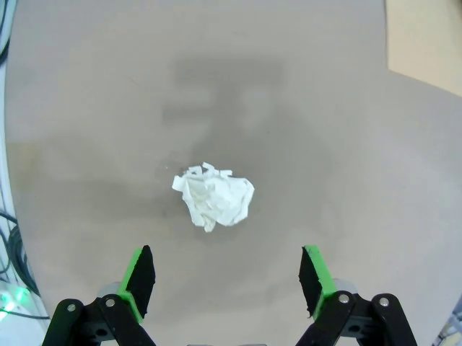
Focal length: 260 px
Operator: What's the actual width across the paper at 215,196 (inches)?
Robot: 1.7 in
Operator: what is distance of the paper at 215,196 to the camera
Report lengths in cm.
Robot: 16.8 cm
